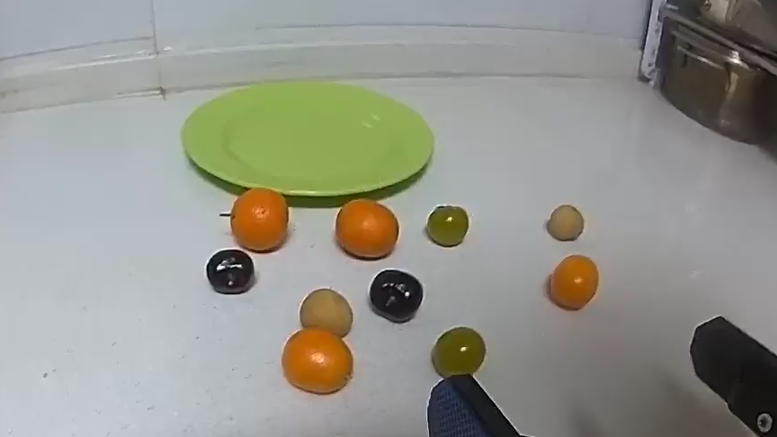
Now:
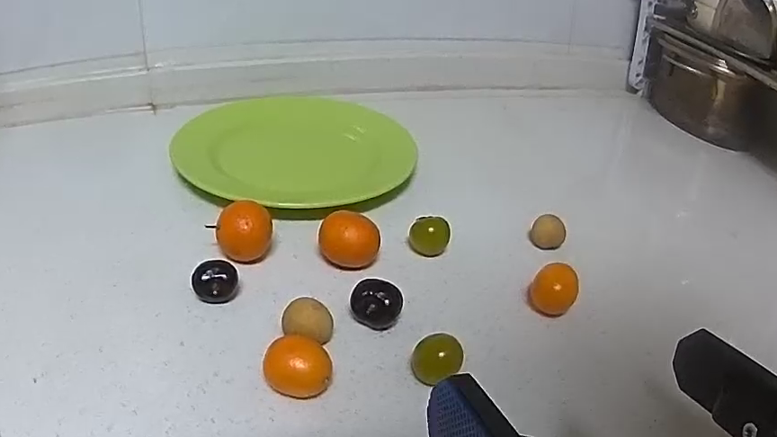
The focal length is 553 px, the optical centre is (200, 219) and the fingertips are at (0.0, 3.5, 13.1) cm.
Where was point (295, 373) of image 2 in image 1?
[315, 368]
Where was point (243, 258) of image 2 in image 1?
[258, 248]
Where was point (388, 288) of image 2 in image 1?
[408, 279]
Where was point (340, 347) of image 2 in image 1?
[360, 340]
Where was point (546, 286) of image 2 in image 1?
[566, 279]
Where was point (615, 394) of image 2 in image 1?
[632, 390]
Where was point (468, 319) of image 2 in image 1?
[488, 312]
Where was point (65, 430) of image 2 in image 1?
[79, 428]
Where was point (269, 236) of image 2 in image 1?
[285, 224]
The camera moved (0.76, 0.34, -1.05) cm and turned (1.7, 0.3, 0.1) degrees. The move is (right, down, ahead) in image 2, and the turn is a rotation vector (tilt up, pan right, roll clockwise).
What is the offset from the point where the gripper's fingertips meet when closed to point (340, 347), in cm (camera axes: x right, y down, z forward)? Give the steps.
Match in image 1: (360, 340)
Lens distortion: too large to triangulate
Depth ≈ 29.8 cm
Right of the camera ≈ 7.9 cm
Down from the camera ≈ 7.2 cm
Offset = (right, down, depth) - fingertips = (7.9, 7.2, 29.8) - (0.0, 3.5, 13.1) = (7.9, 3.7, 16.7) cm
Between the fingers? no
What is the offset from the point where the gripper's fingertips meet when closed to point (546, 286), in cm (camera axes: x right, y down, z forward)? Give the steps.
Match in image 1: (566, 279)
Lens distortion: too large to triangulate
Depth ≈ 28.9 cm
Right of the camera ≈ 21.2 cm
Down from the camera ≈ 4.1 cm
Offset = (right, down, depth) - fingertips = (21.2, 4.1, 28.9) - (0.0, 3.5, 13.1) = (21.2, 0.6, 15.8) cm
Between the fingers? no
